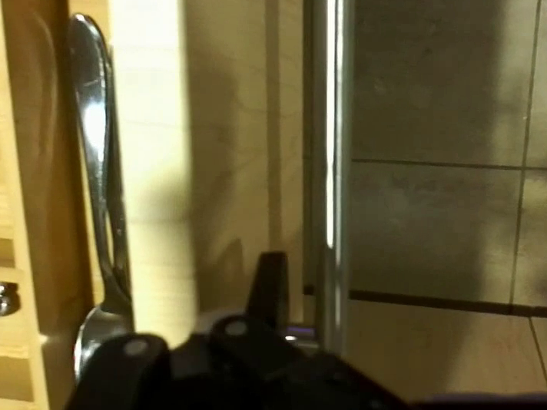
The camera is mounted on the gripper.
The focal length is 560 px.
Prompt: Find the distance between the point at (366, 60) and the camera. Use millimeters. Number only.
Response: 909

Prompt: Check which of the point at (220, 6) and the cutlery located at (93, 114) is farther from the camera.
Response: cutlery located at (93, 114)

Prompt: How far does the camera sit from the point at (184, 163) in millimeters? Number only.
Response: 145

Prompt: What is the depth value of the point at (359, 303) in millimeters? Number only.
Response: 900

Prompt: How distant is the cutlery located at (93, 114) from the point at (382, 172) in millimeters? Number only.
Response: 749

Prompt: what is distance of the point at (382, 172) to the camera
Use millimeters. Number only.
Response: 943

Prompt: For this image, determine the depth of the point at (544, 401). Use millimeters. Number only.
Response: 91

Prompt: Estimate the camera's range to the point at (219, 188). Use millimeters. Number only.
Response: 163

